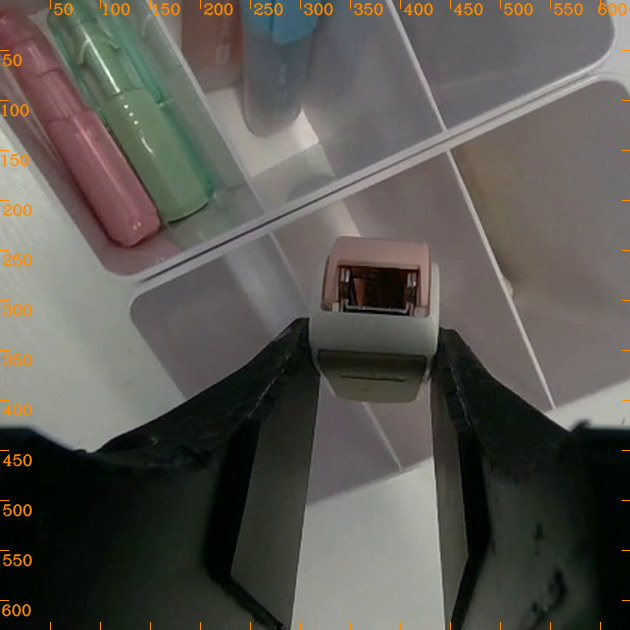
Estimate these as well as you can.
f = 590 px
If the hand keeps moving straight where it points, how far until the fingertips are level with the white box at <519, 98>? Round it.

Approximately 0.05 m

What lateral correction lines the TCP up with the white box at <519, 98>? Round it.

0.04 m to the right

